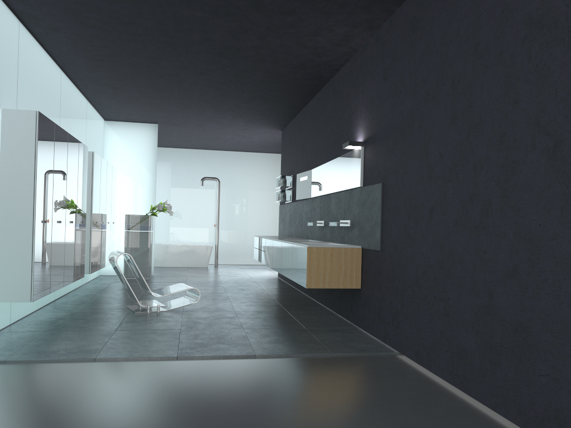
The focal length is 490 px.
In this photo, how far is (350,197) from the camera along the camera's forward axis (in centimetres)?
698

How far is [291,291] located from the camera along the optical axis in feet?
33.1

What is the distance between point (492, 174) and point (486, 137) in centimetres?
30

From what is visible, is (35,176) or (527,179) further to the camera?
(35,176)

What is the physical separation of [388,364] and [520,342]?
1.74 m

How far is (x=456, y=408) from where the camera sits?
146 inches

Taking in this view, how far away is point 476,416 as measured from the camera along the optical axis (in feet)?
11.7

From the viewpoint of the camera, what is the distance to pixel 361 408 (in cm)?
366

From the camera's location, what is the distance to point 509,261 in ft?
11.4

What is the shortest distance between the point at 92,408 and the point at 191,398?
704 millimetres

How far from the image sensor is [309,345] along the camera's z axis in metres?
5.49

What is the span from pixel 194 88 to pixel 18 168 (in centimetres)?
405

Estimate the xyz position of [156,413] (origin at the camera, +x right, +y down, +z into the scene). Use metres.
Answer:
(-0.90, 1.32, 3.46)

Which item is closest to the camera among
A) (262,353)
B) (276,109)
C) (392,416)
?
(392,416)

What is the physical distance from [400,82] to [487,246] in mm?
2433

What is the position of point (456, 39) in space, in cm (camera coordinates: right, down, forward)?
(148, -159, 426)

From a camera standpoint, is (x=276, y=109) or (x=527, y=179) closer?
(x=527, y=179)

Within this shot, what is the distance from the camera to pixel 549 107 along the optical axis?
10.2ft

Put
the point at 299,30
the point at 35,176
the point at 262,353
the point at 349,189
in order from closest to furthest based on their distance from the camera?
the point at 262,353 < the point at 35,176 < the point at 299,30 < the point at 349,189

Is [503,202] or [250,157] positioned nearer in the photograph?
[503,202]

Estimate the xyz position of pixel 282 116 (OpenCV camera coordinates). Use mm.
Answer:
(-69, -2433, 11128)

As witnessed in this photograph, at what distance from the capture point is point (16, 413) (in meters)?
3.39

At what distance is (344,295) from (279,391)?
3330 millimetres
